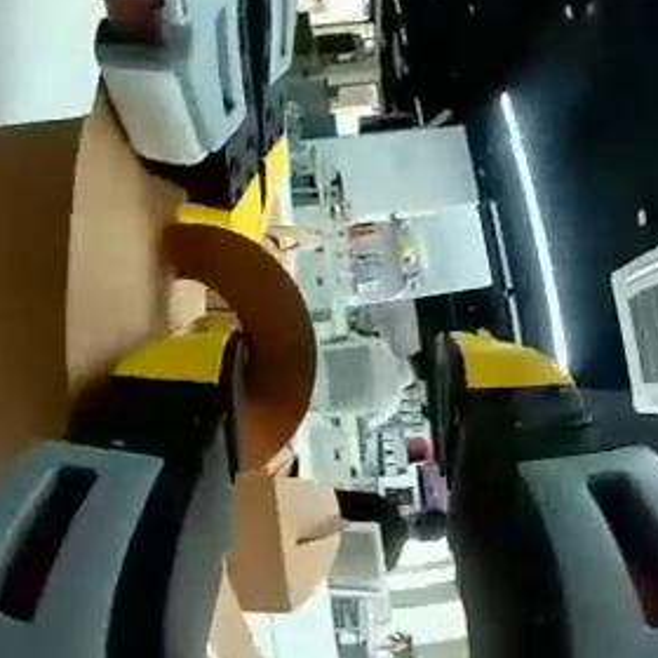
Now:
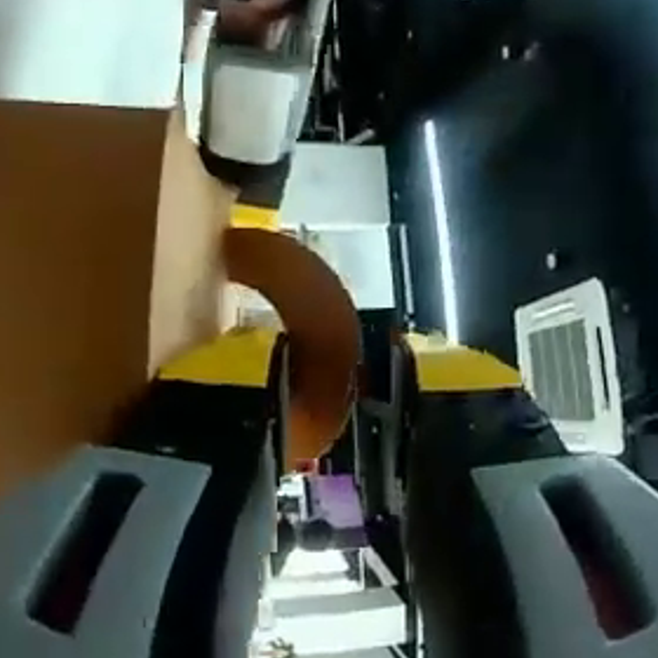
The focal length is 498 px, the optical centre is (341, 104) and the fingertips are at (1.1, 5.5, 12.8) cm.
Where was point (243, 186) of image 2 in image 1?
[187, 186]
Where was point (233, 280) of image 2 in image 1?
[185, 278]
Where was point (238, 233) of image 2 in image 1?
[180, 232]
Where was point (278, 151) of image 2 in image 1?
[198, 149]
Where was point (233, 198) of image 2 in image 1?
[182, 198]
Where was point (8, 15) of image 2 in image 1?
out of view
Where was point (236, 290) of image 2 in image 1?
[197, 287]
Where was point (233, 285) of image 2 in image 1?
[189, 282]
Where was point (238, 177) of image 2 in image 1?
[179, 177]
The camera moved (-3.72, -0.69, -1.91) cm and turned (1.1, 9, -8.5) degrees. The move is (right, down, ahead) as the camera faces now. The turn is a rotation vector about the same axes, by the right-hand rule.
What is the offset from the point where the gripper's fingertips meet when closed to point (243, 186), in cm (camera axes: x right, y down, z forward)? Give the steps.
Match in image 1: (187, 186)
Lens distortion: small
Corrected for the turn = (187, 186) rotated by (-1.1, -9, 8.5) degrees = (84, 170)
Shift in x = 84 - 243 = -159 px
Pixels from centre = 84 - 341 = -257 px
Depth = (focal length × move right - pixels from centre × move ahead) / shift = (498 × (-3.72) - (-257) × (-1.91)) / (-159) = (-1852.56 - 490.87) / (-159) = -2343.43 / (-159) = 14.7 cm
Right of the camera = (x - centre x) × depth / focal length = (243 - 341) × 14.7 / 498 = -2.9 cm
Down from the camera = (y - centre y) × depth / focal length = (186 - 104) × 14.7 / 498 = 2.4 cm
Offset = (right, down, depth) - fingertips = (-2.9, 2.4, 14.7) - (1.1, 5.5, 12.8) = (-4.0, -3.1, 1.9) cm
Between the fingers? no
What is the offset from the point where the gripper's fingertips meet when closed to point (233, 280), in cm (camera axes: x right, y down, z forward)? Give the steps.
Match in image 1: (185, 278)
Lens distortion: large, but it mostly cancels out here
Corrected for the turn = (185, 278) rotated by (-1.1, -9, 8.5) degrees = (65, 268)
Shift in x = 65 - 233 = -168 px
Pixels from centre = 65 - 341 = -276 px
Depth = (focal length × move right - pixels from centre × move ahead) / shift = (498 × (-3.72) - (-276) × (-1.91)) / (-168) = (-1852.56 - 527.16) / (-168) = -2379.72 / (-168) = 14.2 cm
Right of the camera ≈ -3.3 cm
Down from the camera ≈ 5.3 cm
Offset = (right, down, depth) - fingertips = (-3.3, 5.3, 14.2) - (1.1, 5.5, 12.8) = (-4.4, -0.2, 1.4) cm
Between the fingers? maybe
